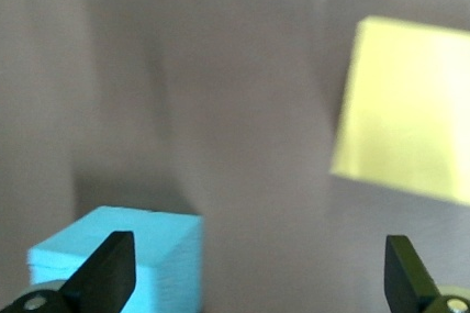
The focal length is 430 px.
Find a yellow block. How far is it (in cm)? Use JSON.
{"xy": [441, 101], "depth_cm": 15.2}
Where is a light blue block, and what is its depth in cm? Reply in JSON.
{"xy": [160, 311], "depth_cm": 19.0}
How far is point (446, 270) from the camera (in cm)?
21.4
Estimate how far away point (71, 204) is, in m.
0.252
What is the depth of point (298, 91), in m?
0.221
